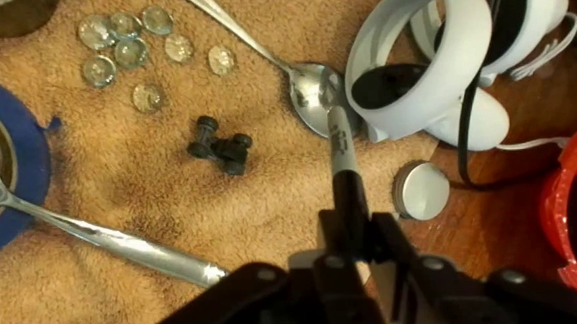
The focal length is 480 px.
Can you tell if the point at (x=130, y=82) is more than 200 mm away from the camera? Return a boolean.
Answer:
true
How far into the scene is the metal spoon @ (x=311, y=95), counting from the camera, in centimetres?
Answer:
about 32.2 cm
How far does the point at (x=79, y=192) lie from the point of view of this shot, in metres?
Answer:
about 0.278 m
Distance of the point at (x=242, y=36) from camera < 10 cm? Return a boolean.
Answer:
false
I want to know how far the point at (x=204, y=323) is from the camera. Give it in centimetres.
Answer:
about 9.9 cm
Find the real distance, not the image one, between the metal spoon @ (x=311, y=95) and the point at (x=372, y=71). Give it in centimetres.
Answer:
about 4.4 cm
